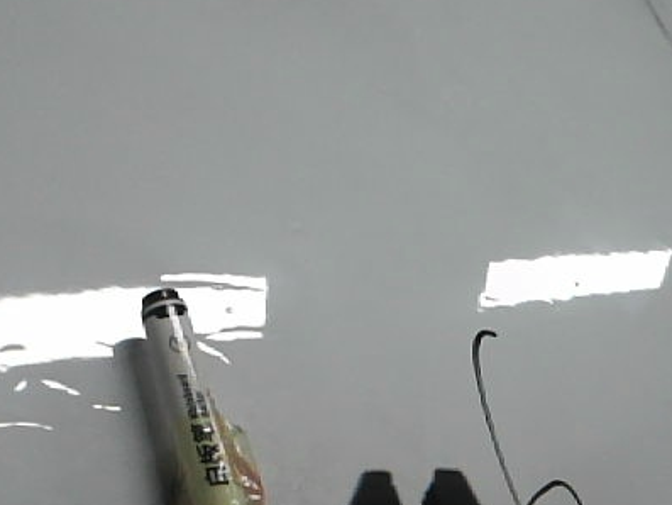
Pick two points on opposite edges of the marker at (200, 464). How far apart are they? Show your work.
Real size: about 1.6 cm
Edge pixels: (178, 472), (228, 456)
Apparent size = sqrt((228 - 178)^2 + (472 - 456)^2) = 52 px
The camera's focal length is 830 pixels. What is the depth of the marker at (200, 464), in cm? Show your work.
Depth = focal length * real size / apparent size = 830 * 1.6 / 52 = 25.5 cm
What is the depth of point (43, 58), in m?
0.323
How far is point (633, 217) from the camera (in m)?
0.495
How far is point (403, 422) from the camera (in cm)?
32.4
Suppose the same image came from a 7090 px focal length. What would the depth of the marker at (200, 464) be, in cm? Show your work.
Depth = focal length * real size / apparent size = 7090 * 1.6 / 52 = 218.2 cm
